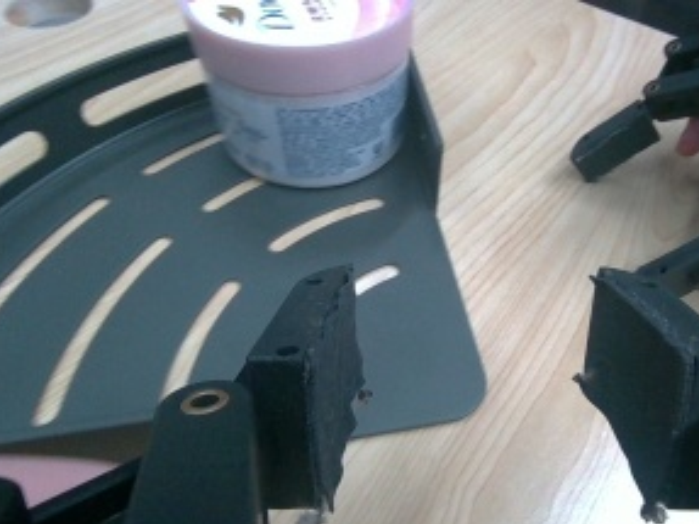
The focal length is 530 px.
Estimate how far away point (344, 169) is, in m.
0.243
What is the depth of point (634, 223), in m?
0.254
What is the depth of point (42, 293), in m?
0.206
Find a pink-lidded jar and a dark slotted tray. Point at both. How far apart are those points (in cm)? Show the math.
Pink-lidded jar: pixel (303, 57), depth ≈ 19.6 cm
Dark slotted tray: pixel (91, 271), depth ≈ 21.4 cm
Difference in the image plane ≈ 12.0 cm
Depth difference = 21.4 - 19.6 = 1.8 cm
Straight-line distance = sqrt(difference in the image plane^2 + depth difference^2) = sqrt(12.0^2 + 1.8^2) = 12.1 cm
